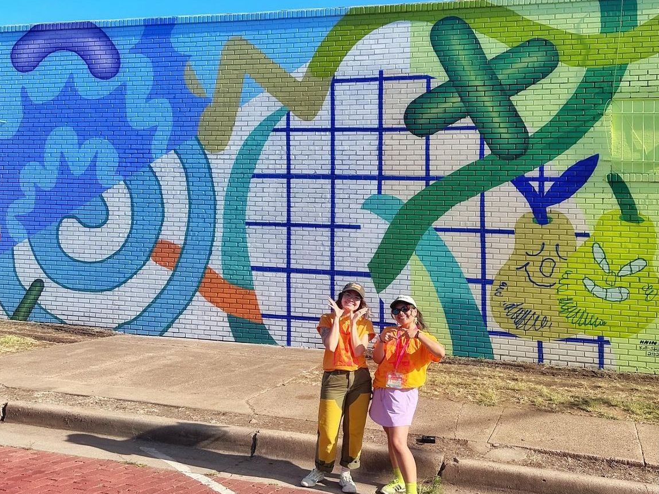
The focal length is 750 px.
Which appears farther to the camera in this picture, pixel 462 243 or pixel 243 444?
pixel 462 243

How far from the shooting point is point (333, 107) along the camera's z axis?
32.5 feet

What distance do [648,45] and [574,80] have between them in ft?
2.94

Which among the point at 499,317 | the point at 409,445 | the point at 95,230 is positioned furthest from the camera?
the point at 95,230

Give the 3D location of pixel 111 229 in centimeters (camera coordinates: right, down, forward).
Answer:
(-317, -25, 1088)

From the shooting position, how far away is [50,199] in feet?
36.7

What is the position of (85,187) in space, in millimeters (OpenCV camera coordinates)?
(-3586, -873, 11000)

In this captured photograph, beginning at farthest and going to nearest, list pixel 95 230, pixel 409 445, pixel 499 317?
pixel 95 230 > pixel 499 317 > pixel 409 445

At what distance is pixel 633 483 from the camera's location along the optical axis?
17.3ft

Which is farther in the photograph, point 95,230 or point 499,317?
point 95,230

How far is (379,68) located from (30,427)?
5.95 m

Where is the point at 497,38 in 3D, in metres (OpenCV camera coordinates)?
(2.07, -2.56, 9.20)

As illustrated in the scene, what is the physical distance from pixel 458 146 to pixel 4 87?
22.8ft

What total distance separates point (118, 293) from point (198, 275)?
132cm

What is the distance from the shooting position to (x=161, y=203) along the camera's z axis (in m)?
10.6

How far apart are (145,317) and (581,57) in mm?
6801

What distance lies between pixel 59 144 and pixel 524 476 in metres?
8.45

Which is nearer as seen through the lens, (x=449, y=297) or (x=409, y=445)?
(x=409, y=445)

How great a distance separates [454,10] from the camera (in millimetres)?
9367

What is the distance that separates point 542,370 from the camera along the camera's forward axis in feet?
29.1

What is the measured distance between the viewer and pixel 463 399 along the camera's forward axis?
7445mm

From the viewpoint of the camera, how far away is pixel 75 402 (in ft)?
23.5

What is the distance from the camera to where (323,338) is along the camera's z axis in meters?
5.50
